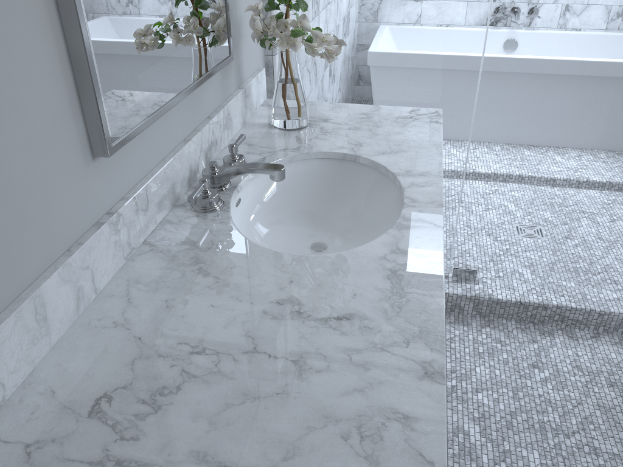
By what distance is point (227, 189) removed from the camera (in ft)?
4.37

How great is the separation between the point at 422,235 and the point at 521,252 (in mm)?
2936

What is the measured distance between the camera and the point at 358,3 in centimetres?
576

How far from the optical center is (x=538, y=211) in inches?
159

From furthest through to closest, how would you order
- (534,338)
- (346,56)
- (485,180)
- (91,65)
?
(346,56), (485,180), (534,338), (91,65)

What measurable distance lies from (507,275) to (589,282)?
53cm

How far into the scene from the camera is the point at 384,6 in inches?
222

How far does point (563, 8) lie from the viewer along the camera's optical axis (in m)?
5.05

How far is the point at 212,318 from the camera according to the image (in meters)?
0.92

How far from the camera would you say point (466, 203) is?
4229mm

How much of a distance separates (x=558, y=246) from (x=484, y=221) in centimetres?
54

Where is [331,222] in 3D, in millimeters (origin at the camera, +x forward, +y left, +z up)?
(1467, -55, 29)

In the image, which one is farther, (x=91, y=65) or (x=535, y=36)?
(x=535, y=36)

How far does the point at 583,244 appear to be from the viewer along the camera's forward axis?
3.81 meters

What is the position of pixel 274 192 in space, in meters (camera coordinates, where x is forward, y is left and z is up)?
(1.50, 0.10, 0.11)

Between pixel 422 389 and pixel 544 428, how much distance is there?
4.03 ft

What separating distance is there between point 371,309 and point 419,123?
94 centimetres

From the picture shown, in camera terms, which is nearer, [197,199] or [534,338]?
[197,199]

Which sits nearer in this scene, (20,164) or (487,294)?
(20,164)

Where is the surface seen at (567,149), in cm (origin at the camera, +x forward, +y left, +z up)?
(455, -216, 71)

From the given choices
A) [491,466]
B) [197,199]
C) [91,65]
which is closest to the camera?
[91,65]

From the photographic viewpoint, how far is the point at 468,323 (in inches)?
87.0

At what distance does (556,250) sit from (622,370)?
1929 millimetres
